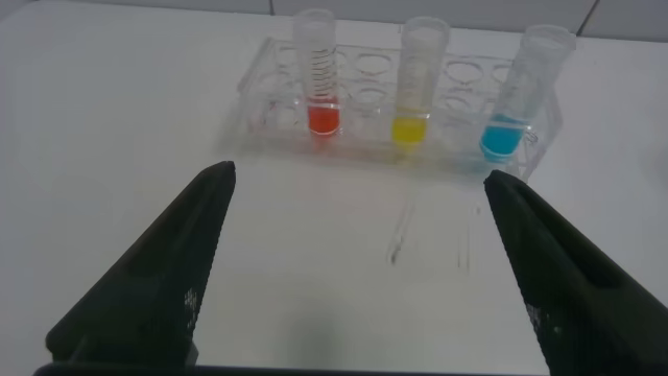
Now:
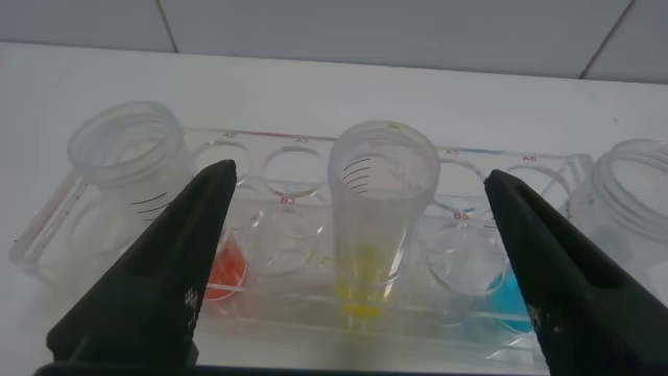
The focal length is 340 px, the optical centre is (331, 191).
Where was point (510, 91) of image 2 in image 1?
[519, 44]
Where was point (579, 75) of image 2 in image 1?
[576, 33]
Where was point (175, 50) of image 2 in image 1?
[272, 13]
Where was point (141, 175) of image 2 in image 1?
[320, 37]
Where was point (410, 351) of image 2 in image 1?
[434, 179]
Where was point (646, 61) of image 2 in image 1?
[627, 21]
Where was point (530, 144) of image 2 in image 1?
hidden
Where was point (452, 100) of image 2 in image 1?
[473, 49]
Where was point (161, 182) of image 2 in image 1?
[326, 42]
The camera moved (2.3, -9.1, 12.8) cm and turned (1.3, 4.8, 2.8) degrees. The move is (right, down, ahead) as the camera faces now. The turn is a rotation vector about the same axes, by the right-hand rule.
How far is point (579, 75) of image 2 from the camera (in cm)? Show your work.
Match in image 1: (576, 33)
Lens distortion: small
Corrected for the turn = (576, 33) rotated by (-1.3, -4.8, -2.8) degrees = (526, 40)
Parallax in x = 526 − 579 = -53 px
Pixels from centre = 526 − 331 = 195 px
Depth = (focal length × move right − pixels from centre × move ahead) / parallax = (340 × 2.3 − 195 × 12.8) / (-53) = (782 − 2496) / (-53) = -1714 / (-53) = 32.3 cm
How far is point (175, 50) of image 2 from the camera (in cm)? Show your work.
Match in image 1: (272, 13)
Lens distortion: small
Corrected for the turn = (272, 13) rotated by (-1.3, -4.8, -2.8) degrees = (234, 23)
Parallax in x = 234 − 175 = 59 px
Pixels from centre = 234 − 331 = -97 px
Depth = (focal length × move right − pixels from centre × move ahead) / parallax = (340 × 2.3 − (-97) × 12.8) / 59 = (782 − (-1241.6)) / 59 = 2023.6 / 59 = 34.3 cm
